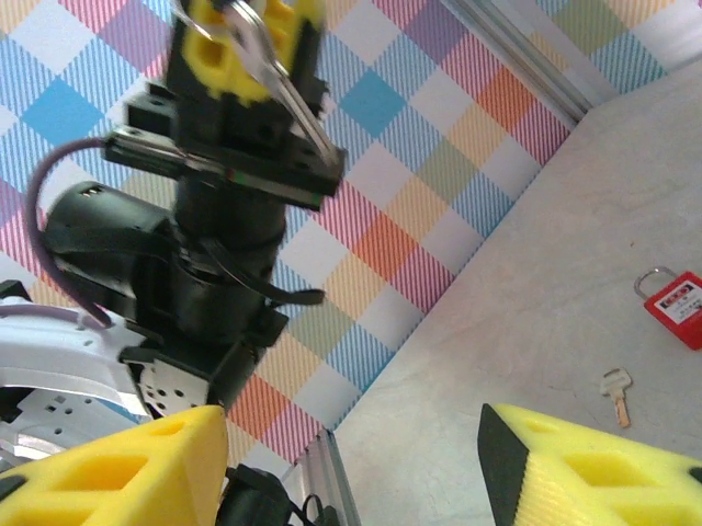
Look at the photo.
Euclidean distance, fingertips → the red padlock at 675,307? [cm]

about 30.6 centimetres

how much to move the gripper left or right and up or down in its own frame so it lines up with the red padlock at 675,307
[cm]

22.7 centimetres to the right, 8.6 centimetres down

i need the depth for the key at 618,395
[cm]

about 31.0 centimetres

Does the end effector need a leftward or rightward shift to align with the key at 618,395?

right

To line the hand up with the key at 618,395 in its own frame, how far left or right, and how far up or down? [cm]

19.5 centimetres to the right, 14.9 centimetres down

